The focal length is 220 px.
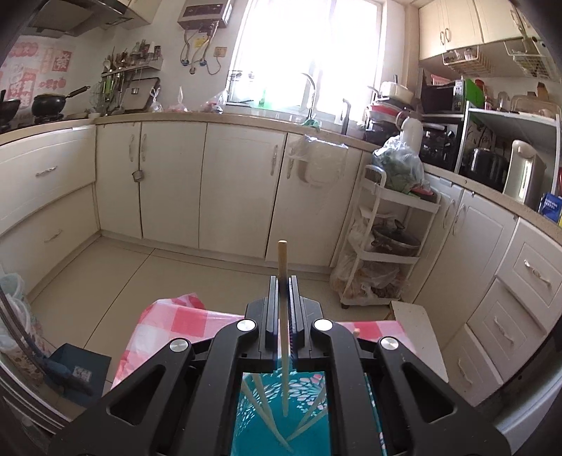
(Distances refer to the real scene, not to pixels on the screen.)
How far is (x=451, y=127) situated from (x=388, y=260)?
0.885 metres

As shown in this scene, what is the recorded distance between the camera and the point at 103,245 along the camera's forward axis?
1.031m

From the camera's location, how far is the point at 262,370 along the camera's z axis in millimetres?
68

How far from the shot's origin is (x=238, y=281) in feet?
3.535

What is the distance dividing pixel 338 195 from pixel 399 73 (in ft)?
4.102

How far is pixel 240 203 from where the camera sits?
1.037 metres

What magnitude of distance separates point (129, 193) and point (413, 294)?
5.262ft

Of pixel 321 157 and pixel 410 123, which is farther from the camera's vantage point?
pixel 410 123

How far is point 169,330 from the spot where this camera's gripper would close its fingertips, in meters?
0.272

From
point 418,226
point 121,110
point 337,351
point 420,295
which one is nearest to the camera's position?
point 337,351

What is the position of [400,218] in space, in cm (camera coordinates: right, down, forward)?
(66.2, -5.5, 105.6)

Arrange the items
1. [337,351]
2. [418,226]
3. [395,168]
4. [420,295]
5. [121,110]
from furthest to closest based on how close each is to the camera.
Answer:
[121,110], [418,226], [420,295], [395,168], [337,351]

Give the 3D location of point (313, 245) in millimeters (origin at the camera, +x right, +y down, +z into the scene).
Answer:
(181, 92, 1141)

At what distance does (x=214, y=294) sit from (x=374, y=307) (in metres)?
0.826

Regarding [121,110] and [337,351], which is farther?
[121,110]

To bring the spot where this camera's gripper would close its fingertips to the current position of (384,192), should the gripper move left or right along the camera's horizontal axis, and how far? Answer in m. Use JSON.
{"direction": "right", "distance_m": 0.408}

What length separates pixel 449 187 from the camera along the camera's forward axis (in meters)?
0.754

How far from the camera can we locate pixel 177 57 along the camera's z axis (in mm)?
1082

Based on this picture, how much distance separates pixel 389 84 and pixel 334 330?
61.35 inches

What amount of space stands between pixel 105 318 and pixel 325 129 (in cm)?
169.4

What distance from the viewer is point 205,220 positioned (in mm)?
1071

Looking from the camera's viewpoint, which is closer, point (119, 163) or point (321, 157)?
point (321, 157)

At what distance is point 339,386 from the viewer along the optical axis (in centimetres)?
4.9

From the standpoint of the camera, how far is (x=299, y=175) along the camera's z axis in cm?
97.5

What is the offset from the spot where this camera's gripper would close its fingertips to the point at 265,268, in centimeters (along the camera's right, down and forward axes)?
(-7.9, 19.6, 107.7)

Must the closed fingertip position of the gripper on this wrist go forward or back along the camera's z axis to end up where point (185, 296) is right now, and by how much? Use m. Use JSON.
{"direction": "forward", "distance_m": 0.363}

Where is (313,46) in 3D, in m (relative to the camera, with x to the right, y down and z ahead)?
(0.257, -1.376, 1.189)
